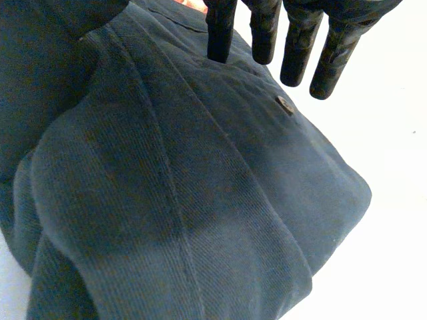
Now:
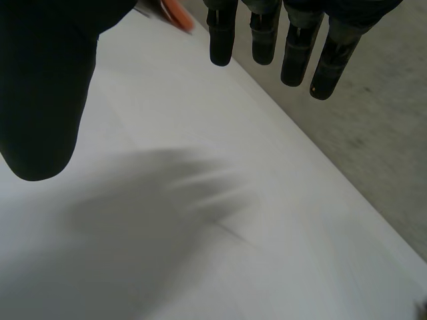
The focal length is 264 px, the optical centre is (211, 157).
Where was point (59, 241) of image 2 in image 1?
out of view
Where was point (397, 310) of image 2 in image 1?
out of view
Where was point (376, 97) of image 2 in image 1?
out of view
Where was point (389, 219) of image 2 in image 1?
out of view
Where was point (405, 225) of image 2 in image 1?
out of view
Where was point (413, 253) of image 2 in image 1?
out of view
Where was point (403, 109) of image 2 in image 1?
out of view
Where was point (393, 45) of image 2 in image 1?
out of view
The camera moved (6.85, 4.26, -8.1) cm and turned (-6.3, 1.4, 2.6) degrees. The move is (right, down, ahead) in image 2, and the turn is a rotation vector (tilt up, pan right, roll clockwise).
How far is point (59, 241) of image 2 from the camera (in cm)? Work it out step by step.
Same point in image 1: out of view, so can't triangulate
Estimated depth: about 13.2 cm
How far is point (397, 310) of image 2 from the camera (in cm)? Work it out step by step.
Same point in image 1: out of view, so can't triangulate
Estimated depth: about 30.6 cm
